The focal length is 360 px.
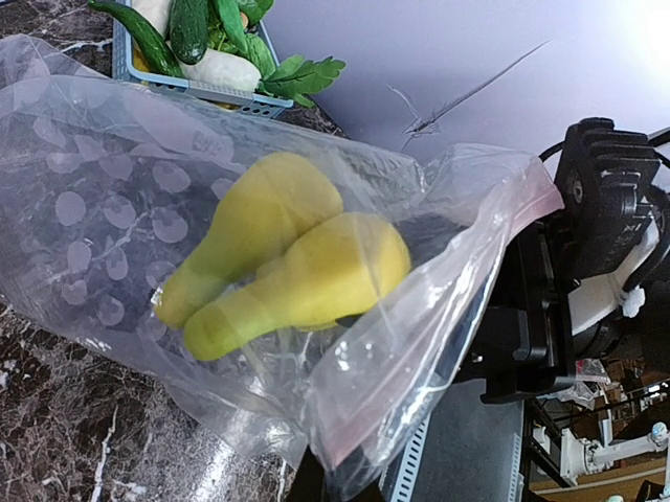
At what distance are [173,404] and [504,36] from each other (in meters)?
0.691

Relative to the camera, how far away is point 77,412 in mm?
211

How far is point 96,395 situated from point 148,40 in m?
0.328

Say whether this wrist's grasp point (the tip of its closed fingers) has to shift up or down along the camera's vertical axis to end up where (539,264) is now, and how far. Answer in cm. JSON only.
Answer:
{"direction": "up", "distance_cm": 4.9}

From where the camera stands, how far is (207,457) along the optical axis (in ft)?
0.871

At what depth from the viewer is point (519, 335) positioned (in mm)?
125

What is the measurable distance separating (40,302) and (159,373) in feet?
0.379

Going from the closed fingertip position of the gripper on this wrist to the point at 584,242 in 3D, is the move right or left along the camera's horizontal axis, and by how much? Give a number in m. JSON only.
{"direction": "right", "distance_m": 0.082}

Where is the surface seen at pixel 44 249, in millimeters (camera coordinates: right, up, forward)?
(-226, 2, 228)

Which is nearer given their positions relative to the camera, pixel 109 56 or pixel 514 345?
pixel 514 345

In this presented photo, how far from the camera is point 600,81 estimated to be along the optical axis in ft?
1.496

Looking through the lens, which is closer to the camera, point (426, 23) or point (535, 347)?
point (535, 347)

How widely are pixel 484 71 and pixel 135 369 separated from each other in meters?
0.664

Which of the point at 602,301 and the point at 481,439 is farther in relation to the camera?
the point at 481,439

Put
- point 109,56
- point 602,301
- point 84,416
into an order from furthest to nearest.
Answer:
1. point 109,56
2. point 84,416
3. point 602,301

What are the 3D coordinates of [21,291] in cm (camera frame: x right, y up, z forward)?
(-24.2, -3.1, 21.3)

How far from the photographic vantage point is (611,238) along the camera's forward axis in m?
0.083

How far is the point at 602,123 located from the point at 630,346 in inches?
5.86

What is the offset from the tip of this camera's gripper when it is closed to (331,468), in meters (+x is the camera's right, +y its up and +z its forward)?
(-0.001, 0.005, -0.020)

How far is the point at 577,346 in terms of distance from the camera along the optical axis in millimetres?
152

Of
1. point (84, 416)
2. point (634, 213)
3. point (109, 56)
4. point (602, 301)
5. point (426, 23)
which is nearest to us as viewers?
point (634, 213)

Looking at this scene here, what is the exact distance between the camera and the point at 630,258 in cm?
8.7

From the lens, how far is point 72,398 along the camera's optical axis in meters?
0.213

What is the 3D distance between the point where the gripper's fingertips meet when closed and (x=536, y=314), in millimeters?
97

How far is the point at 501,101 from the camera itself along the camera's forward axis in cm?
56.1

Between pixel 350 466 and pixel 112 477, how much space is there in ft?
0.827

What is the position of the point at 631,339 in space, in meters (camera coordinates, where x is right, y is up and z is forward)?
(0.172, -0.049, 0.147)
